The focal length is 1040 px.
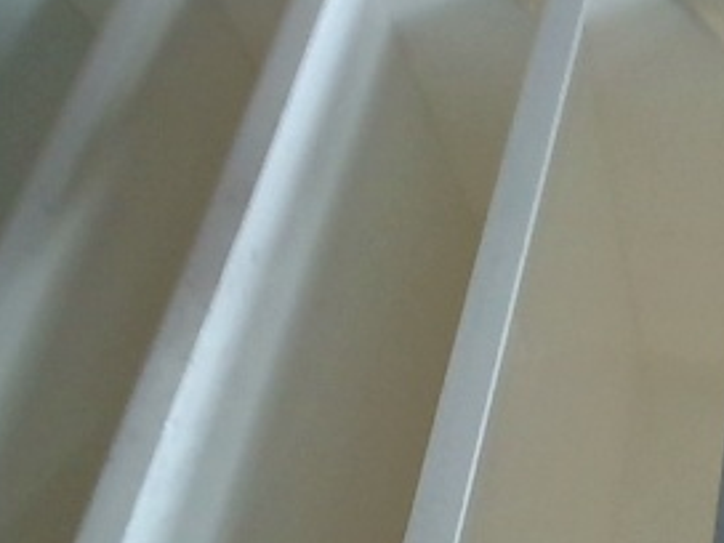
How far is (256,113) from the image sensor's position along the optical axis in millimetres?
273

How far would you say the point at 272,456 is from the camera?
27.5 cm

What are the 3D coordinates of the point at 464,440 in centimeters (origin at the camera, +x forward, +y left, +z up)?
(23.7, -2.4, -3.8)

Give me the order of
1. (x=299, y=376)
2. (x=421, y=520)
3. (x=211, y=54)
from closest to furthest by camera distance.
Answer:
(x=421, y=520), (x=299, y=376), (x=211, y=54)

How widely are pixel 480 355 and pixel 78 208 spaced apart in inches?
5.11

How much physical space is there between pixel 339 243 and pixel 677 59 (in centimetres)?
12.0

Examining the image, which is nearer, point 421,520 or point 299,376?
point 421,520

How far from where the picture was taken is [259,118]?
272mm

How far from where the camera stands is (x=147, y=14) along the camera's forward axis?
1.062 ft

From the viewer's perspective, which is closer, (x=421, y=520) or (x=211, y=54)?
(x=421, y=520)

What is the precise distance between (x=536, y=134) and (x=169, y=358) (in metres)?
0.11

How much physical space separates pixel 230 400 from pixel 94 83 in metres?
0.11

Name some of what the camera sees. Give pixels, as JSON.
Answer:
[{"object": "uppermost drawer", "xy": [618, 363]}]

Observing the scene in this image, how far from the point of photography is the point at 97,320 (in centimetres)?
29.9

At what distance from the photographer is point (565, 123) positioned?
11.91 inches

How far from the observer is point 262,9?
1.130 ft

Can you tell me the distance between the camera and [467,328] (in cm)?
24.8

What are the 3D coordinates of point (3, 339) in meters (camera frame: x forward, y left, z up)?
(0.287, 0.095, -0.018)
